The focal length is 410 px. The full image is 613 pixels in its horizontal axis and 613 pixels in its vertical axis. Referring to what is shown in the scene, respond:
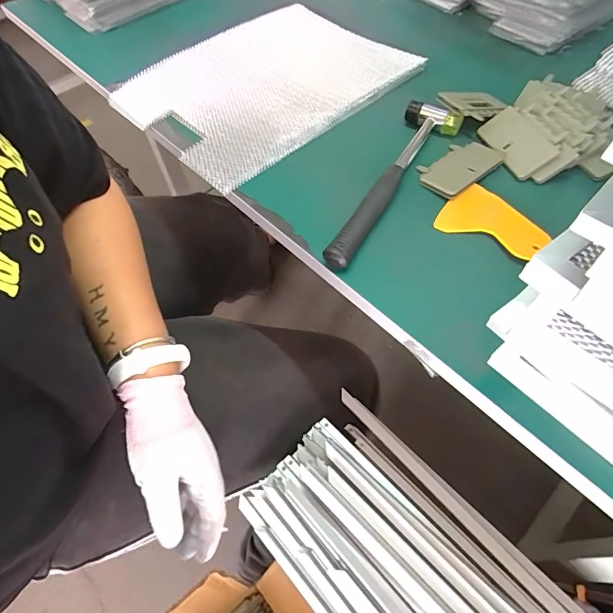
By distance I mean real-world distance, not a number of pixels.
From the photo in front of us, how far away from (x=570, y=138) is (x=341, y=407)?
37.3cm

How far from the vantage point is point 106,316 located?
35.1 cm

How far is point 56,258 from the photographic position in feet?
0.849

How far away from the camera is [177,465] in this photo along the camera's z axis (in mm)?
335

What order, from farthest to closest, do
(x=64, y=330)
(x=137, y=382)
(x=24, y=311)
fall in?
1. (x=137, y=382)
2. (x=64, y=330)
3. (x=24, y=311)

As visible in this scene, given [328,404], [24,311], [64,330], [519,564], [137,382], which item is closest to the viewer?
[24,311]

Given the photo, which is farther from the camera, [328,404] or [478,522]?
[328,404]

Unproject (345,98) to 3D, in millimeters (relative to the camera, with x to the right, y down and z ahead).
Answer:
(48, -252, 492)

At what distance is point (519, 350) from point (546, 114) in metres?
0.319

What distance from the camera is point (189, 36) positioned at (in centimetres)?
77.8

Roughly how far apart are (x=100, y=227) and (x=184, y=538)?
0.953ft

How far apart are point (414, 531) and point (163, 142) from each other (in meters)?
0.502

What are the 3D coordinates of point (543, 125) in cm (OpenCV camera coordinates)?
(23.9, -18.2, 40.8)

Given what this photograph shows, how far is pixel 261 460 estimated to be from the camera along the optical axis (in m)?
0.466

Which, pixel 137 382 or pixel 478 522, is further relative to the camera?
pixel 478 522

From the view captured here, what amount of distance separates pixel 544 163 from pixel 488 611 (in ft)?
1.366

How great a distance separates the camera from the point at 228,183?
42.5 cm

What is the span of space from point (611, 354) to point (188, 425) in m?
0.307

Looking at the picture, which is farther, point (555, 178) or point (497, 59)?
point (497, 59)

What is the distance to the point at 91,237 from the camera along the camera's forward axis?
1.172 feet

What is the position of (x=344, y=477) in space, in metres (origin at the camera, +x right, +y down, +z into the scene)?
(0.040, 0.179, 0.426)

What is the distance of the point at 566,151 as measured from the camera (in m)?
0.393

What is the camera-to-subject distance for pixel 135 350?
0.341 meters
